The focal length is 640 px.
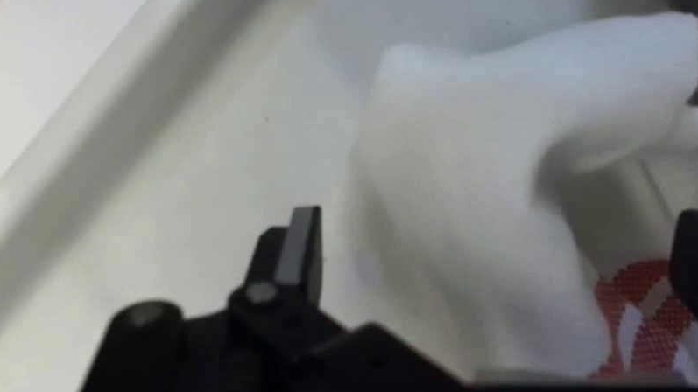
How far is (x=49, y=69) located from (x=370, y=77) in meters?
0.105

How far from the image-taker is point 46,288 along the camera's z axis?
0.686 ft

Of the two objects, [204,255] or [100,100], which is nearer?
[100,100]

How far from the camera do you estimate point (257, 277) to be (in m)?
0.125

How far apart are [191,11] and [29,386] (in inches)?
5.05

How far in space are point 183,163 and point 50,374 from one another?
0.078m

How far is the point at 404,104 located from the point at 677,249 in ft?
0.259

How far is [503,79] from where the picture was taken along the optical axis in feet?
0.424

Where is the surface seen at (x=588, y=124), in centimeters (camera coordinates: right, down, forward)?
(4.8, -1.4, 12.7)

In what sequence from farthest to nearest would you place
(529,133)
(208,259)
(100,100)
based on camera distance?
(208,259)
(100,100)
(529,133)

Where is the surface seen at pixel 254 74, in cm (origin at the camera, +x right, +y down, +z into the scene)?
(-3.0, -3.9, 20.7)

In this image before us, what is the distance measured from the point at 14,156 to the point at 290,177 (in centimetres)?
9.0

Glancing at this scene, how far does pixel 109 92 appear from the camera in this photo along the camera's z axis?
18.1 cm

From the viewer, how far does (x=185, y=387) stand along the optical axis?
0.107 m

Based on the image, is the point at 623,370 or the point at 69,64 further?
the point at 69,64

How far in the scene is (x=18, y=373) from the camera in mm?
210

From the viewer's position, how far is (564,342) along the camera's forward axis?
133mm

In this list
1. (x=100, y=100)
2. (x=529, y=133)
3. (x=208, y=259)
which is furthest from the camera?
(x=208, y=259)

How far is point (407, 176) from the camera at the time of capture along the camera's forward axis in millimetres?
141

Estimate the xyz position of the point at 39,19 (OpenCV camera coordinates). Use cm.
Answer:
(-10.2, -5.8, 21.3)

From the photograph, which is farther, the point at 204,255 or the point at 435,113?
the point at 204,255

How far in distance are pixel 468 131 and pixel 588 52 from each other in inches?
1.21

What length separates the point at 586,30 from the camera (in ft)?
0.451
